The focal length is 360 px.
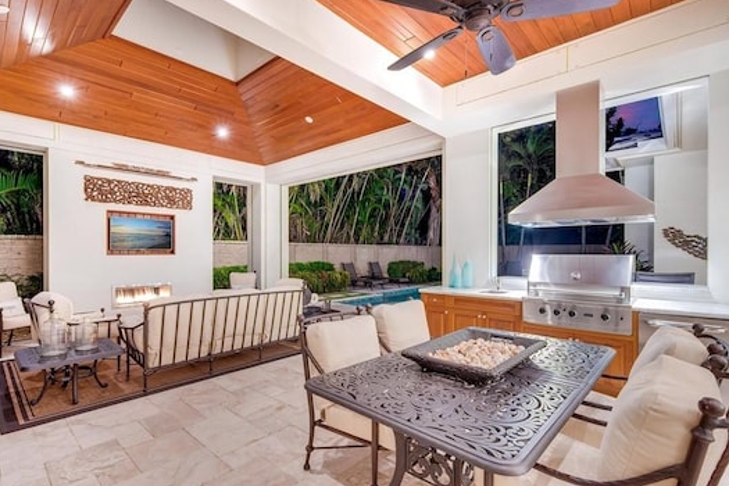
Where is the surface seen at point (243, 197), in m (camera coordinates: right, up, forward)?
(-3.41, 1.25, 10.06)

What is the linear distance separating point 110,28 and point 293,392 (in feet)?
14.7

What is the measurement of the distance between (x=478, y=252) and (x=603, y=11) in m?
2.51

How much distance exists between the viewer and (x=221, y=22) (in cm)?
239

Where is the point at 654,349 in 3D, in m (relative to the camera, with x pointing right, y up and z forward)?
(1.36, -0.50, 1.71)

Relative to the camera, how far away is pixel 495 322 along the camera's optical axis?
3.74 meters

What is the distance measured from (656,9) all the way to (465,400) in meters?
3.36

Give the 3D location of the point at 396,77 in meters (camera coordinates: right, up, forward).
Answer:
(0.29, 1.56, 3.46)

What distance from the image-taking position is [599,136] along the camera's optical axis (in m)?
3.26

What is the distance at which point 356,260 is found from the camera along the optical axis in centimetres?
1325

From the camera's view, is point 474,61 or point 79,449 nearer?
point 79,449

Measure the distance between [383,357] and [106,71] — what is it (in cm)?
512

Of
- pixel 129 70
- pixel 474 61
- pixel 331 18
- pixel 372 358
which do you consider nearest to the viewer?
pixel 372 358

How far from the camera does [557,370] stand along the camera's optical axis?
1875 mm

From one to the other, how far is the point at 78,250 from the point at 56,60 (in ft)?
8.65

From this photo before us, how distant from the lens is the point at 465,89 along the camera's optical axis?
3.95m

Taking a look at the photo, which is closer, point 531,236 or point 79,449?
point 79,449

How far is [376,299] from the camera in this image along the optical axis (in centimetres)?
909

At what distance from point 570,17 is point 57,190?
6.60 m

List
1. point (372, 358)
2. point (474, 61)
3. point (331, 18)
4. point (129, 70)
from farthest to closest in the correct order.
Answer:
point (129, 70) > point (474, 61) > point (331, 18) > point (372, 358)

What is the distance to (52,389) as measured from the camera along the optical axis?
325cm

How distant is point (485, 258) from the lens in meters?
4.43
